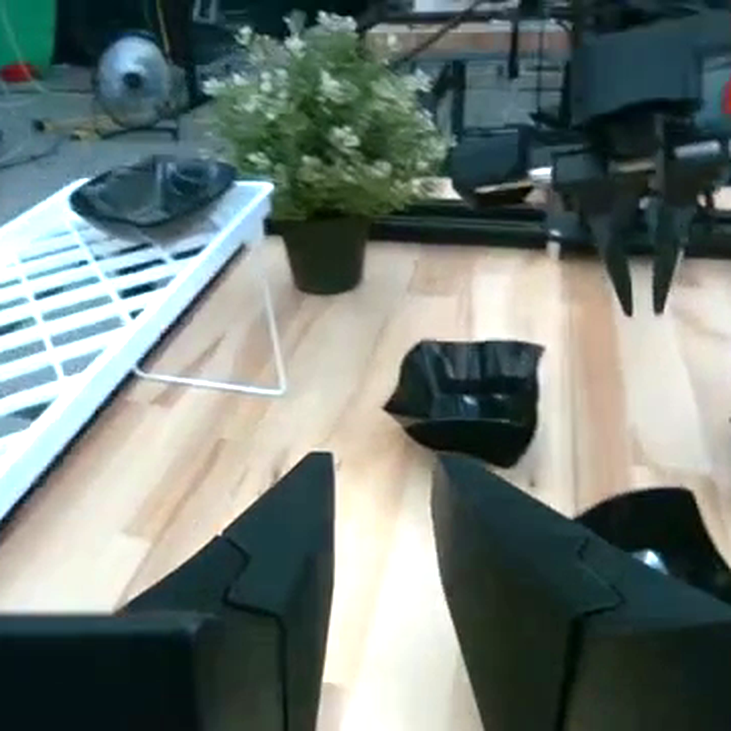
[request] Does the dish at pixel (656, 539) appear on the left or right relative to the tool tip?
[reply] right
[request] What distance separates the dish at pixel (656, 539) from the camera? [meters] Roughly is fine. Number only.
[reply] 0.26
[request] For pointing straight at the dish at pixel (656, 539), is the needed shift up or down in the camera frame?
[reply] down
